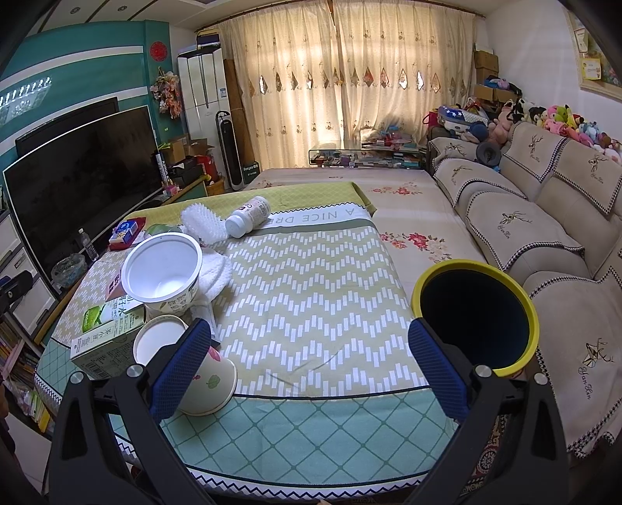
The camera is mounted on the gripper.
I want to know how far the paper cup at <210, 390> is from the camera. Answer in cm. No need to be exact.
The camera is 17 centimetres from the paper cup at <210, 390>.
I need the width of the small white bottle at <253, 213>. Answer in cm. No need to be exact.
roughly 4 centimetres
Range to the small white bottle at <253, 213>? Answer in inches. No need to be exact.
It's about 16 inches away.
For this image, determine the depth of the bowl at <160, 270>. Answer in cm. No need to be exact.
23 centimetres from the camera.
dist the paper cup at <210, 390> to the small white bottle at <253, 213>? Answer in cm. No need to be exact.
About 31 centimetres, straight-line.
